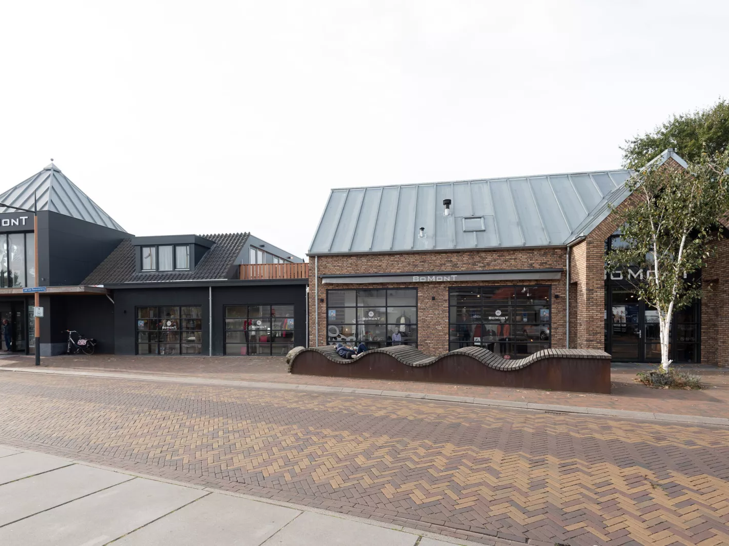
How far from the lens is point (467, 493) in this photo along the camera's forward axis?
5.12m

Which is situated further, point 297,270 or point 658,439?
point 297,270

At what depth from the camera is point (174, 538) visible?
158 inches

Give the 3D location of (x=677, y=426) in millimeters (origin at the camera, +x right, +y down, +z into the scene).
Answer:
(5657, 2776, 8206)

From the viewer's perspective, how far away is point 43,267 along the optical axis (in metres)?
20.9

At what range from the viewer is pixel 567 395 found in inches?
432

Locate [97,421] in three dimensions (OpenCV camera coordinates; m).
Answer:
(-5.08, 2.84, 8.38)

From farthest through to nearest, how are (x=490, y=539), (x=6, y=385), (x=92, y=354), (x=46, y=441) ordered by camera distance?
(x=92, y=354)
(x=6, y=385)
(x=46, y=441)
(x=490, y=539)

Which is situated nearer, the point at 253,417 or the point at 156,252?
the point at 253,417

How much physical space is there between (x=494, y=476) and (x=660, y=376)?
8999 millimetres

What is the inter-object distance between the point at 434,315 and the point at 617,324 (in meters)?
6.65

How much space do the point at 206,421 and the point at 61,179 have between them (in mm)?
24234

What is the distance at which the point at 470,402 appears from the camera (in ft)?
33.7

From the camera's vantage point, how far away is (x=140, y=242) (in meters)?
22.5

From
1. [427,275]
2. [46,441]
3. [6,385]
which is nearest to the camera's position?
[46,441]

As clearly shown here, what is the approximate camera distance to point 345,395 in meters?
11.1

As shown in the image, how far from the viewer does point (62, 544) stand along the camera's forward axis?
3.93 m

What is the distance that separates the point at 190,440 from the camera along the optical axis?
7.09m

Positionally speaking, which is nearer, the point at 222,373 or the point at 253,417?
the point at 253,417

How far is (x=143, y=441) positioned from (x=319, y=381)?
6254 mm

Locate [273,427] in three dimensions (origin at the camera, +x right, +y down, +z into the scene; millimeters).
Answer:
(-1603, 2732, 7827)

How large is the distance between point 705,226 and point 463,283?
7.46m

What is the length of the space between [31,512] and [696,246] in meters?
14.8
